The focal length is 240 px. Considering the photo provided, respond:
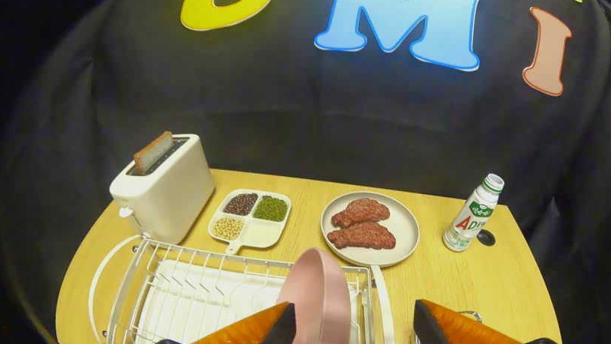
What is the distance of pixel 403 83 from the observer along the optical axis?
1.548ft

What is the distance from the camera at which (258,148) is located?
0.67 meters

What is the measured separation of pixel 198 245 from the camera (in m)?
0.46

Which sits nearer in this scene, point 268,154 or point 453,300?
point 453,300

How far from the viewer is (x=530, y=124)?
16.27 inches

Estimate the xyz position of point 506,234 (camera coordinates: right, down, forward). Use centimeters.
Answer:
(50.4, 16.5, 44.4)

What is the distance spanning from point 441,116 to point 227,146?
56.7 centimetres

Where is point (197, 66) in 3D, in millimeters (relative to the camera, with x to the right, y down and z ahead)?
(-304, -333, 552)

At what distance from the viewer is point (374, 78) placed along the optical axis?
48.7 centimetres

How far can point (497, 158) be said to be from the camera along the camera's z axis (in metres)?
0.50

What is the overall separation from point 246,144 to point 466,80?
1.893 feet

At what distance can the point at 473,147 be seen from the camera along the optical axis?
0.50 metres

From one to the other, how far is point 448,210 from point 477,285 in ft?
0.84

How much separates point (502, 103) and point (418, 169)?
0.982ft

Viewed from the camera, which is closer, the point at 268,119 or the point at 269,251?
the point at 269,251

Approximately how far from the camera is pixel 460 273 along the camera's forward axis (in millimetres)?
364

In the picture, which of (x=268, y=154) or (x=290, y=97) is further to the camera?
(x=268, y=154)
